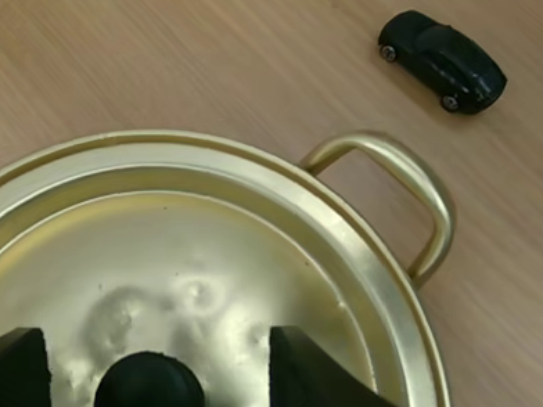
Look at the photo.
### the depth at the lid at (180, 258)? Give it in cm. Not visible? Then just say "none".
16.9 centimeters, roughly.

